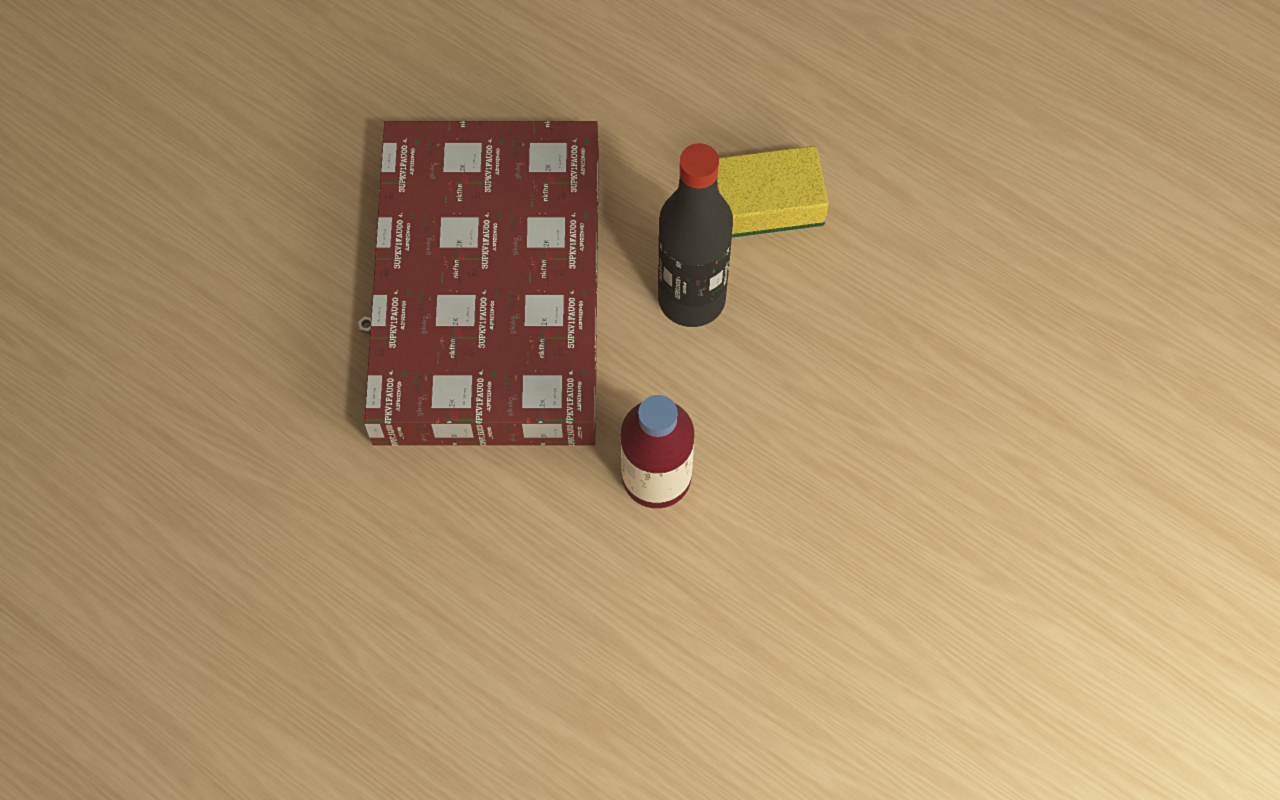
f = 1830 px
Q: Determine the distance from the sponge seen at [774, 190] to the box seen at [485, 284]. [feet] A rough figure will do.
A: 1 ft.
